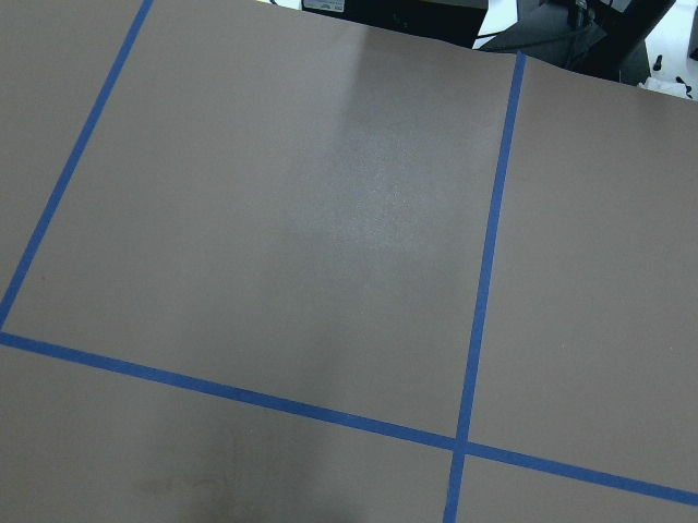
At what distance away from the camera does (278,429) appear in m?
0.406

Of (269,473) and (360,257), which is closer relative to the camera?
(269,473)

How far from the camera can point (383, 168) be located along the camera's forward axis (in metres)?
0.484

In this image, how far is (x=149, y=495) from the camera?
0.386 m

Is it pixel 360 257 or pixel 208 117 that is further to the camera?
pixel 208 117

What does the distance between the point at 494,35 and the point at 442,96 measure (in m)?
0.184

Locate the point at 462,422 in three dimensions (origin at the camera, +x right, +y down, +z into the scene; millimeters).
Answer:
(94, 135, 418)

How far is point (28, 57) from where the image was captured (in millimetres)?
496

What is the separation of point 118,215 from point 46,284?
0.083 m

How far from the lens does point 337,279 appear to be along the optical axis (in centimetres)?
44.7

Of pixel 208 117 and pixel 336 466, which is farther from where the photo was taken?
pixel 208 117

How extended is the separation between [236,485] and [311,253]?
0.199m

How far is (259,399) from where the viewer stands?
41.3 centimetres

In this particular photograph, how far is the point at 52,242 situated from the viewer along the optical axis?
0.440 meters

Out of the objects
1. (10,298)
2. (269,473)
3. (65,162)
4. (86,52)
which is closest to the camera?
(269,473)

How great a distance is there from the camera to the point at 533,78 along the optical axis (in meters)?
0.526

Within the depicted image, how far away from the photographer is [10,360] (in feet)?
1.341

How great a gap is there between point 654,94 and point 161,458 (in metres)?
0.592

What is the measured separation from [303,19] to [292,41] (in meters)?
0.032

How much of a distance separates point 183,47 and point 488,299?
390mm

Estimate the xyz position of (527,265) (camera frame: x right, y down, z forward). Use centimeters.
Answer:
(16.4, 0.5, 46.3)

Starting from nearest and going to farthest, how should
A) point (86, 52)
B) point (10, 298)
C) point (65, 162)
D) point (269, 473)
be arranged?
point (269, 473), point (10, 298), point (65, 162), point (86, 52)

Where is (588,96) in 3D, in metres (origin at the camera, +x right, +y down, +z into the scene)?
(0.250, -0.171, 0.525)
